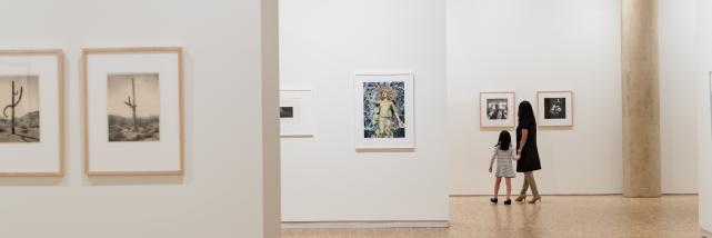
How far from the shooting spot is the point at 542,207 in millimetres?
17406

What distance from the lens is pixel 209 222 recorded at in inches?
243

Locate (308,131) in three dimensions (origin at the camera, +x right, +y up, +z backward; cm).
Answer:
(-91, -24, -1412)

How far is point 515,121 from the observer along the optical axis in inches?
795

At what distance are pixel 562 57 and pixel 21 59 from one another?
16.5 m

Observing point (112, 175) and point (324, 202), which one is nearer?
point (112, 175)

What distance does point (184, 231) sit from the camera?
20.3 feet

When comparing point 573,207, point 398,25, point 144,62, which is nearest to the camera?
point 144,62

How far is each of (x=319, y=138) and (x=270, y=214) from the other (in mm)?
7596

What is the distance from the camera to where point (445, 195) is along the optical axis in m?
13.9

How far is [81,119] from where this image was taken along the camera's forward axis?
6.15 meters

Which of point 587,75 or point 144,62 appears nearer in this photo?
point 144,62

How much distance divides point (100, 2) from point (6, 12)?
2.64ft

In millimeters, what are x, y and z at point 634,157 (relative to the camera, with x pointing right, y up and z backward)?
(7370, -1013, -19688)

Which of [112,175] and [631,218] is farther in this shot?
[631,218]

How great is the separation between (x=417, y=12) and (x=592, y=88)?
8.47m

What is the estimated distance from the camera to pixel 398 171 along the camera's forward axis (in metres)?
14.0

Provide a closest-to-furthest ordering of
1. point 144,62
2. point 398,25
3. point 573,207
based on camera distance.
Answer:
1. point 144,62
2. point 398,25
3. point 573,207

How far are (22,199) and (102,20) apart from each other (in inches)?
64.7

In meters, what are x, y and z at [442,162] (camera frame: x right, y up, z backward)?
(1.61, -0.82, -13.85)

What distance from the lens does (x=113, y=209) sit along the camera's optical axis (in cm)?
618

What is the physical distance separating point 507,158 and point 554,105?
2900 mm

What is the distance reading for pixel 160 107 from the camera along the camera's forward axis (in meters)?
6.08
